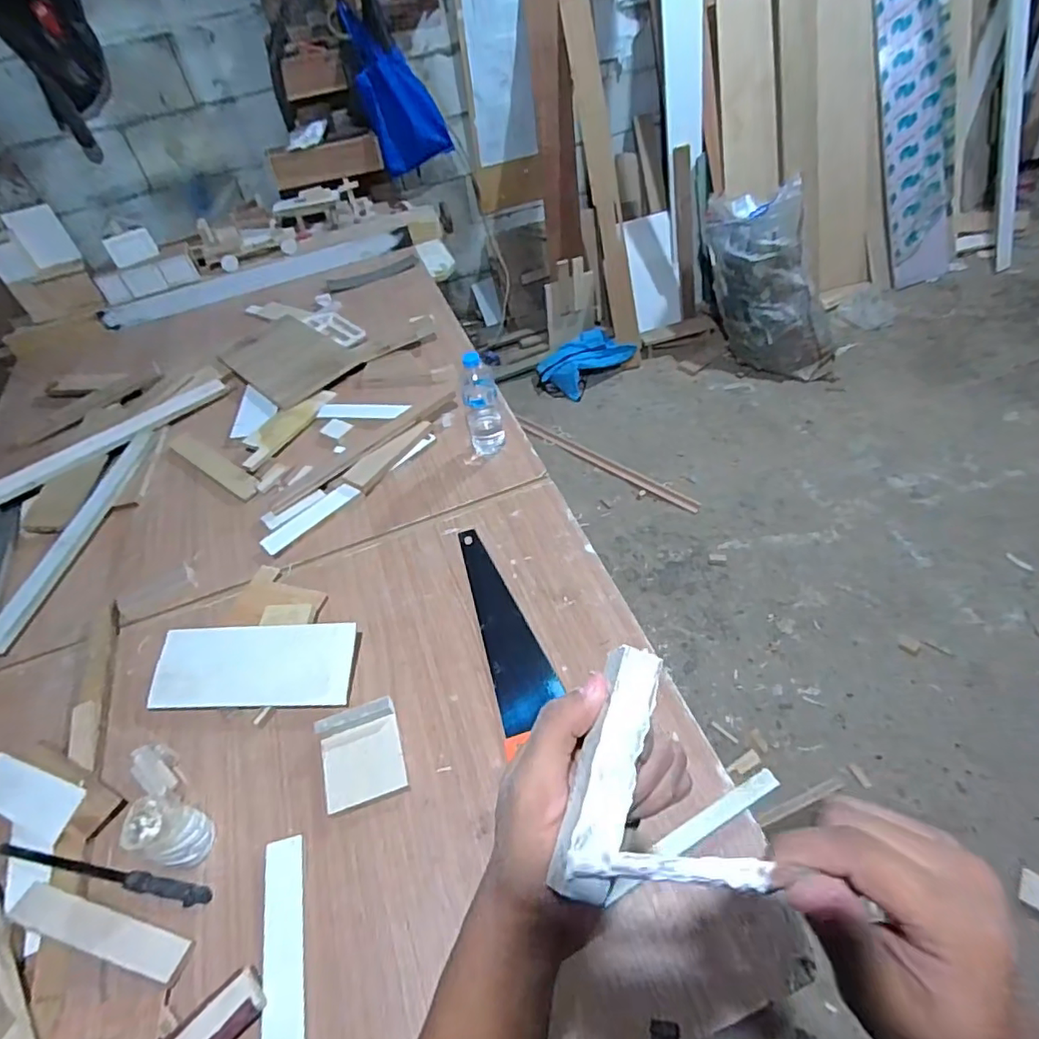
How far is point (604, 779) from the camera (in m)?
0.233
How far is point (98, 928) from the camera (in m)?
0.669
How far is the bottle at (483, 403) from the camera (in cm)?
110.3
